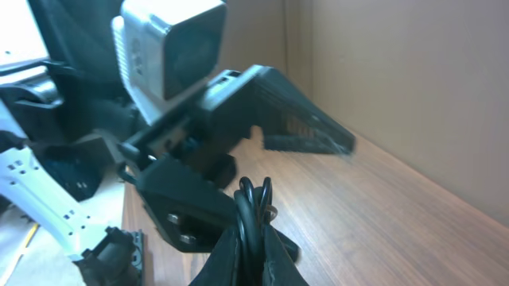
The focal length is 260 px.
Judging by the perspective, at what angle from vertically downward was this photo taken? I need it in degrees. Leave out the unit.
58
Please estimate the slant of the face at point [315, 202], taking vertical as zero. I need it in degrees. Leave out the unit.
90
